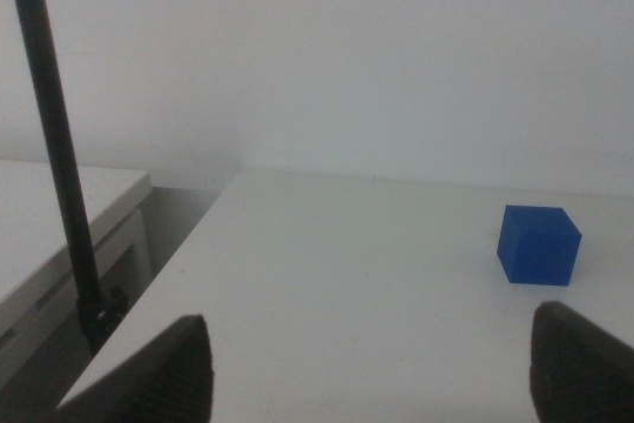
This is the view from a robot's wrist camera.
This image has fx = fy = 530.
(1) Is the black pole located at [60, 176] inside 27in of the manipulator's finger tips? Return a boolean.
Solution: true
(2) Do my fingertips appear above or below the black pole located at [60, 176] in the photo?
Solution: below
